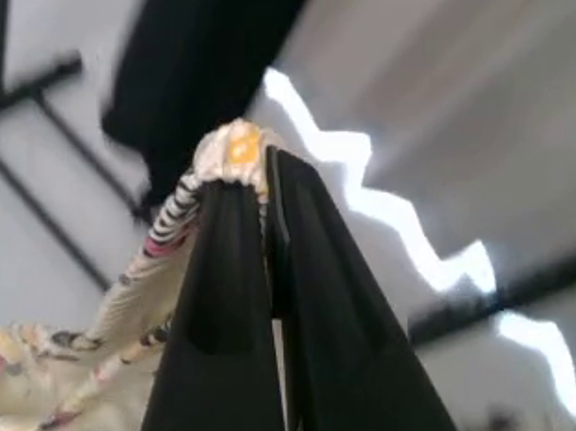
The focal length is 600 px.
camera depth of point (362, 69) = 105.4 cm
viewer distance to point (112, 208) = 108.7 cm
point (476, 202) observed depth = 105.8 cm
